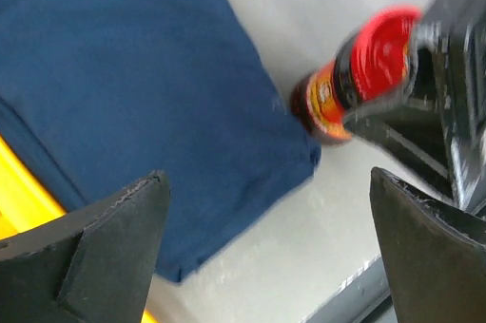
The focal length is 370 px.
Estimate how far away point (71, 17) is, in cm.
26.4
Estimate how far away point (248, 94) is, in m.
0.267
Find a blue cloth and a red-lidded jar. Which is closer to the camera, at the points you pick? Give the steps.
Blue cloth: at (111, 64), depth ~ 26.1 cm
Red-lidded jar: at (371, 66), depth ~ 19.7 cm
Comparison: 19.7 < 26.1
Closer: red-lidded jar
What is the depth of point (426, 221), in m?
0.093
